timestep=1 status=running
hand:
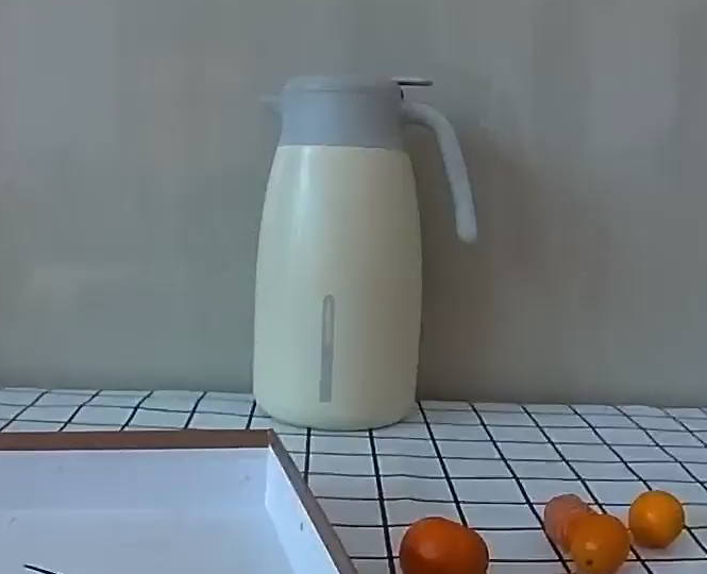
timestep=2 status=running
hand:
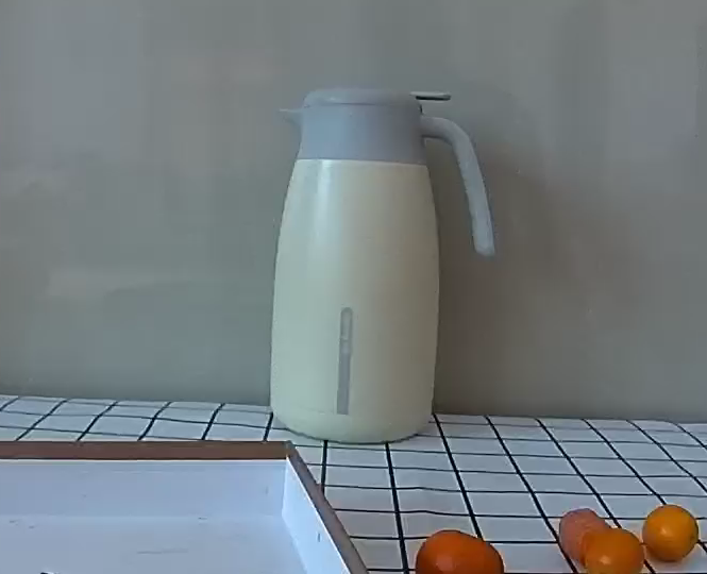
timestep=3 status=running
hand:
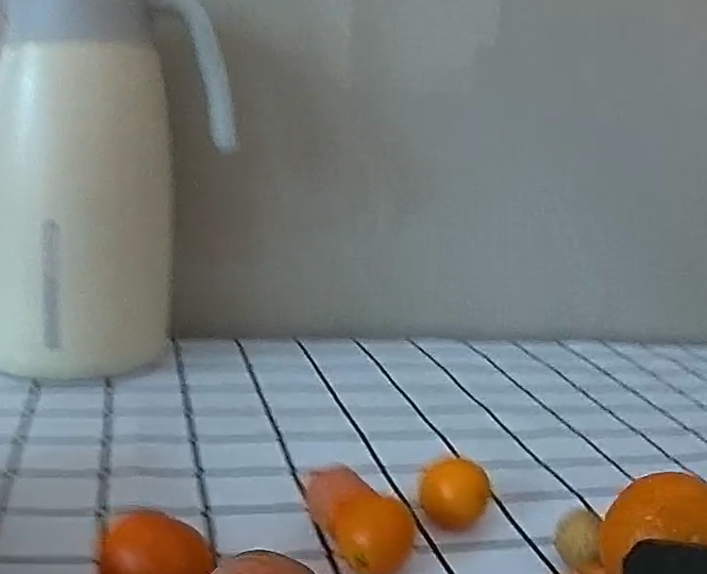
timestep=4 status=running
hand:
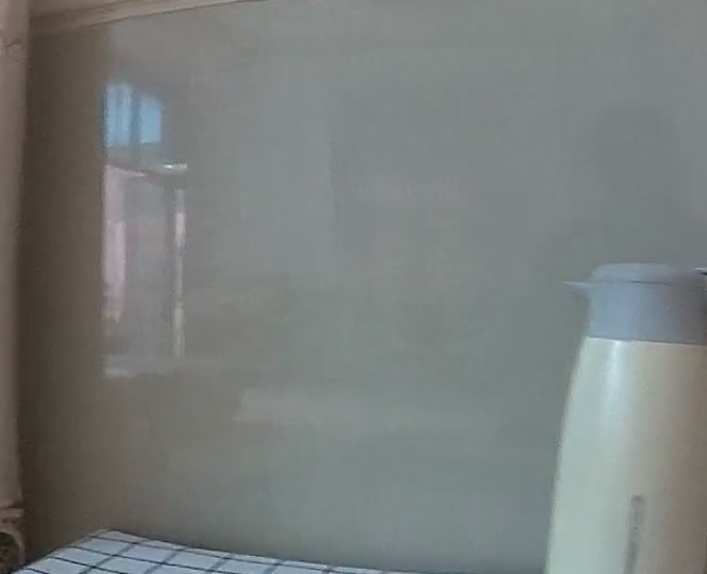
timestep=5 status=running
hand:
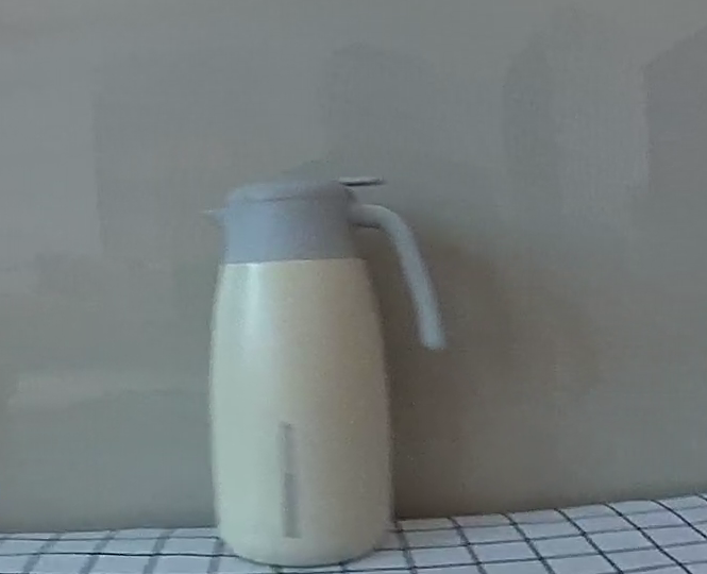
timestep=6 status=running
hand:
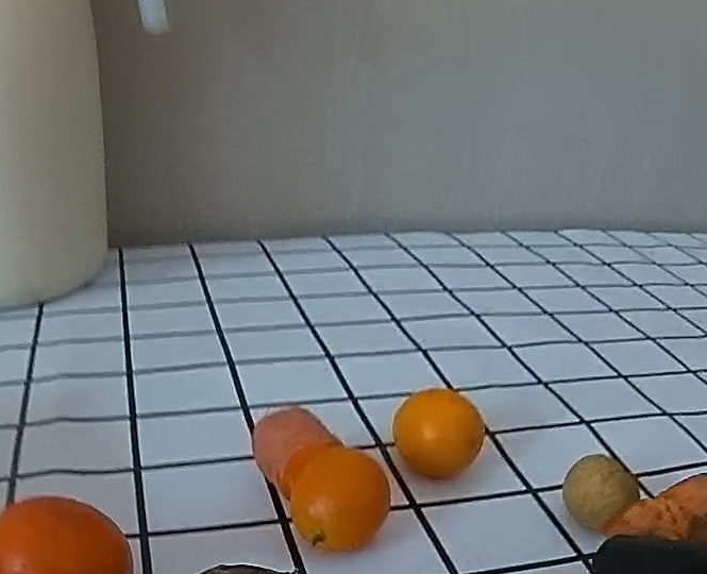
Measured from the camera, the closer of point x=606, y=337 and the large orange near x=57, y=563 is the large orange near x=57, y=563.
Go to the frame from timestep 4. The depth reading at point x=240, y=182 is 76.2 cm.
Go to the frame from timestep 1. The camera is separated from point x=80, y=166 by 70.4 cm.
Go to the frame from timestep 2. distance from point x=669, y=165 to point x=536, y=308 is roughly 19.5 cm
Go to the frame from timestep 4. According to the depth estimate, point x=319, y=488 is 72.5 cm from the camera.
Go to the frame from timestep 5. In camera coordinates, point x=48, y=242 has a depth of 65.8 cm.
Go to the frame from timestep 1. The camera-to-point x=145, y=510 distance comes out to 42.8 cm.
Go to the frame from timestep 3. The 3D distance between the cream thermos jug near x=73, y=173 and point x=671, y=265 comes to 55.2 cm.
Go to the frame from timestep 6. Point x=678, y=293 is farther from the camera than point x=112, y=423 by 20.5 cm.
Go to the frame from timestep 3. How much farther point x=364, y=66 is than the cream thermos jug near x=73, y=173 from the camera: 15.9 cm.
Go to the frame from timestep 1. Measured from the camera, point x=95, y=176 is 70.5 cm away.
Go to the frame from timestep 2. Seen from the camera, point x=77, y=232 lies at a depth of 71.7 cm.
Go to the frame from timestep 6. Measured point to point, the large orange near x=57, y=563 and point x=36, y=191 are 27.3 cm apart.
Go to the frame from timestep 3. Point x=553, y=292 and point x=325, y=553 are 44.2 cm apart.
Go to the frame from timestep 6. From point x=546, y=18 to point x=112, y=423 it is 45.6 cm.
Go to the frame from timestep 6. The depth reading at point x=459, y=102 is 58.9 cm.
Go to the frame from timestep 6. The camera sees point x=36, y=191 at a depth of 41.0 cm.
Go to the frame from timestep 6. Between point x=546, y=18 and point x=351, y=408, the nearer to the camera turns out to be point x=351, y=408.
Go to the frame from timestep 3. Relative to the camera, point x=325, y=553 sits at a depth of 32.2 cm.
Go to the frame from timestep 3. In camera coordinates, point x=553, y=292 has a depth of 70.5 cm.
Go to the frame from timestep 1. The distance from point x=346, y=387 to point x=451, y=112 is 27.7 cm.
